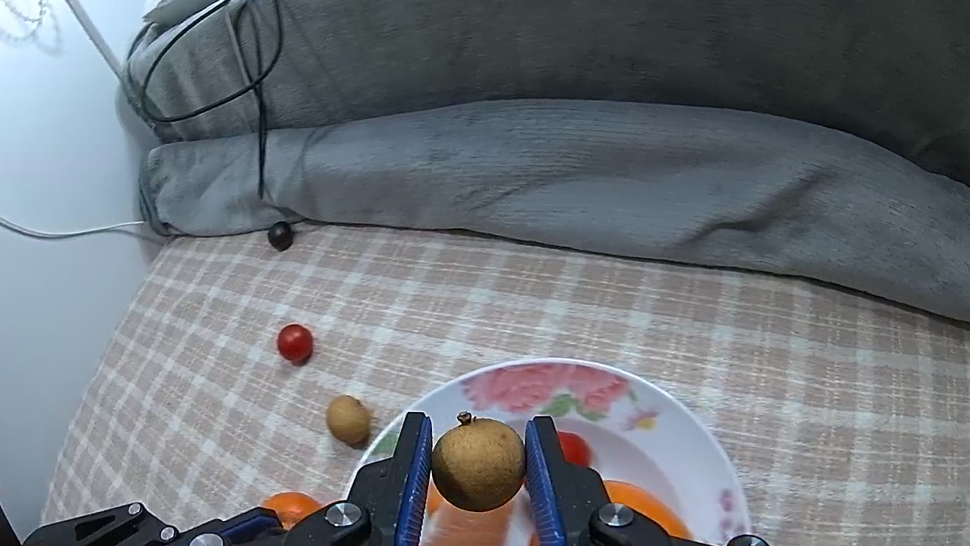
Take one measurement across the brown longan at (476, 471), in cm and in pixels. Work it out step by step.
True size ≈ 2.7 cm
Endpoints: (466, 510), (491, 419)
Size in pixels = √((491 - 466)² + (510 - 419)²) = 94 px
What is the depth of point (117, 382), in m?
0.341
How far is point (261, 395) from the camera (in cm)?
28.4
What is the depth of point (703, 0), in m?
0.162
